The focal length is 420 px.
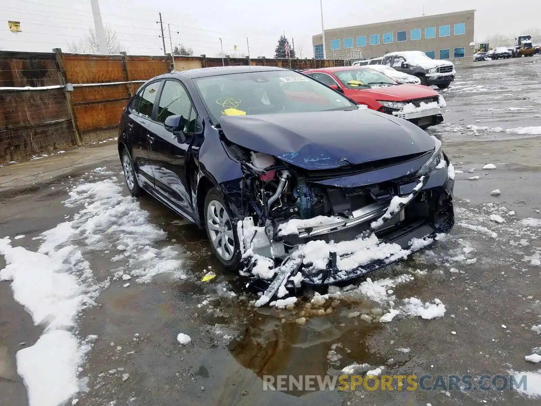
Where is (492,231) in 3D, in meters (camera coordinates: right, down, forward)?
(2.01, 0.26, 3.78)

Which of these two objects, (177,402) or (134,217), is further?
(134,217)

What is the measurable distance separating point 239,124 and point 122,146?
3.24 meters

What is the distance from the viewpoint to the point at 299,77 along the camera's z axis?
15.4 feet

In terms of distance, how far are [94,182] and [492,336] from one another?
653cm

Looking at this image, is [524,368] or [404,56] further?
[404,56]

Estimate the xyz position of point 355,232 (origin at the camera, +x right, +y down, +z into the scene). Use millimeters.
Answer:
(606, 212, 2984)

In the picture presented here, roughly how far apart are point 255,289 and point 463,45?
70192 millimetres

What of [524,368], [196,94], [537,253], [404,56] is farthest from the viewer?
[404,56]

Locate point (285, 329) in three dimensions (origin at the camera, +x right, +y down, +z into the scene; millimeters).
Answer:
(95, 817, 2701)

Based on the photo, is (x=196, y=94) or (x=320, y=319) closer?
(x=320, y=319)

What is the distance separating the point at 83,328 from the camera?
295 cm

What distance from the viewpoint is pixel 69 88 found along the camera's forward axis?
10836 millimetres

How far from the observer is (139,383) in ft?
7.76

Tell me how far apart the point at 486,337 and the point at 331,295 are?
100 centimetres

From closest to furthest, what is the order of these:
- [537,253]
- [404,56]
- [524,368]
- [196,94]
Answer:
[524,368], [537,253], [196,94], [404,56]

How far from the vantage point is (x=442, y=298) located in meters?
2.86

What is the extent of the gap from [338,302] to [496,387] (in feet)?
3.58

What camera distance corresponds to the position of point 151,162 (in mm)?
4719

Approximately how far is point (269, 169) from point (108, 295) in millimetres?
1703

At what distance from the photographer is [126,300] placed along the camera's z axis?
3295 millimetres

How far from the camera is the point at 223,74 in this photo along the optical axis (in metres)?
4.34

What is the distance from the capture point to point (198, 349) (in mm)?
2605
